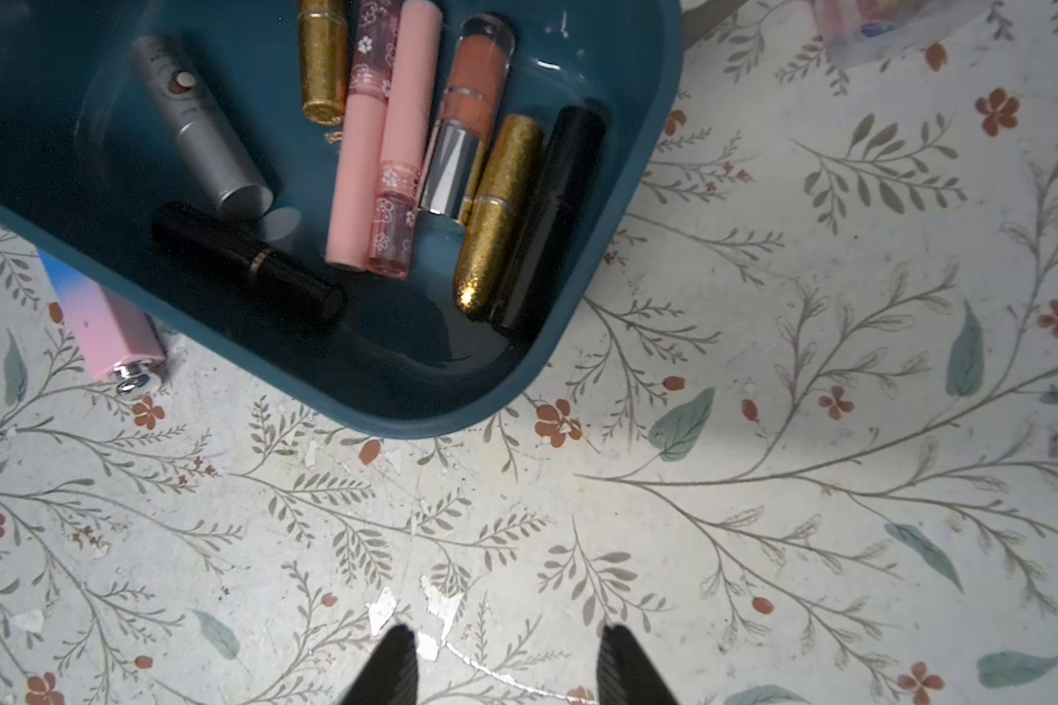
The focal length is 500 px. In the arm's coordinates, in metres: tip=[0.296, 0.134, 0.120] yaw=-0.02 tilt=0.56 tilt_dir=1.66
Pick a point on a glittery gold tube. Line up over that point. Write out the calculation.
Glittery gold tube: pixel (509, 169)
Where the gripper would land: (537, 532)
Gap right in the picture ≈ -0.010 m
Gap up in the picture ≈ 0.134 m
Picture right, in the arm's axes = (cos(yaw), sin(yaw)) = (cos(-0.02), sin(-0.02)) = (1.000, -0.020)
Picture up, in the arm's axes = (-sin(yaw), cos(yaw)) = (0.020, 1.000)
Move = gap right * picture right + gap up * picture up = -0.010 * (1.000, -0.020) + 0.134 * (0.020, 1.000) = (-0.007, 0.134) m
Goal = tip + move = (0.296, 0.134) + (-0.007, 0.134) = (0.289, 0.268) m
Distance to move = sqrt((-0.007)^2 + 0.134^2) = 0.134 m
Lined up before the move (within 0.02 m)? 0.134 >= 0.02, so no
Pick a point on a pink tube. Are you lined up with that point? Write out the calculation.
Pink tube: pixel (347, 245)
Where the gripper would land: (537, 532)
Gap right in the picture ≈ -0.075 m
Gap up in the picture ≈ 0.108 m
Picture right, in the arm's axes = (cos(yaw), sin(yaw)) = (cos(-0.02), sin(-0.02)) = (1.000, -0.020)
Picture up, in the arm's axes = (-sin(yaw), cos(yaw)) = (0.020, 1.000)
Move = gap right * picture right + gap up * picture up = -0.075 * (1.000, -0.020) + 0.108 * (0.020, 1.000) = (-0.073, 0.110) m
Goal = tip + move = (0.296, 0.134) + (-0.073, 0.110) = (0.223, 0.244) m
Distance to move = sqrt((-0.073)^2 + 0.110^2) = 0.132 m
Lined up (within 0.02 m)? 0.132 >= 0.02, so no
